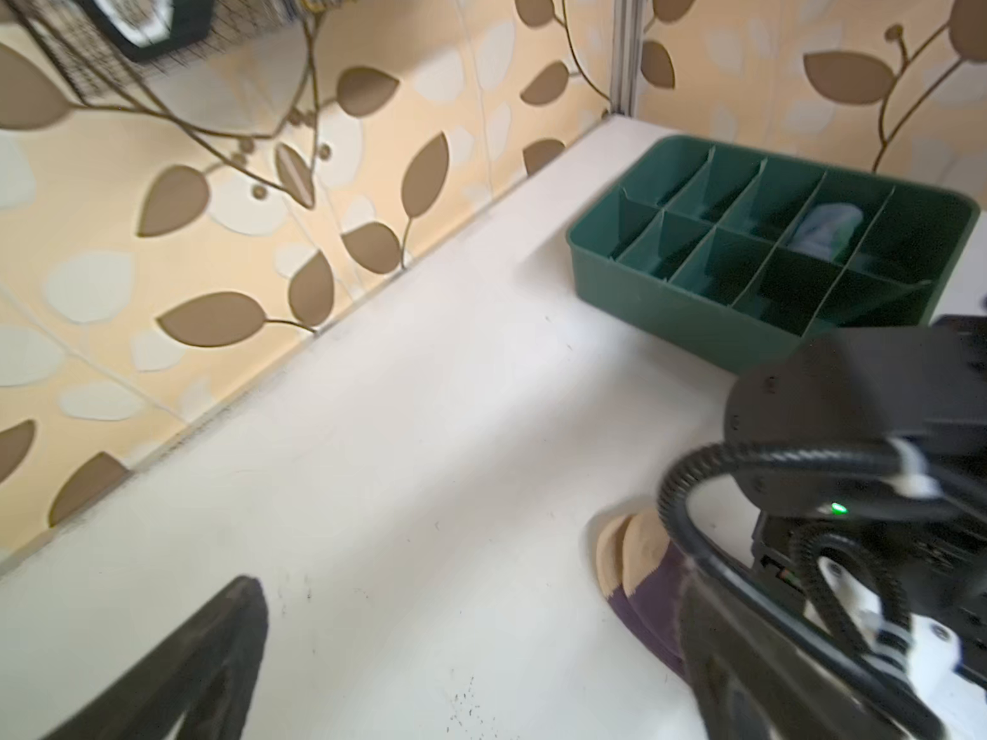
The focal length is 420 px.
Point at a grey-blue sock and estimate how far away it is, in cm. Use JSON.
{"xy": [822, 232], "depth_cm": 42.7}
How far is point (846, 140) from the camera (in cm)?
58.9
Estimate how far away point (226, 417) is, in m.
0.530
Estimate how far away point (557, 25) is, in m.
0.634
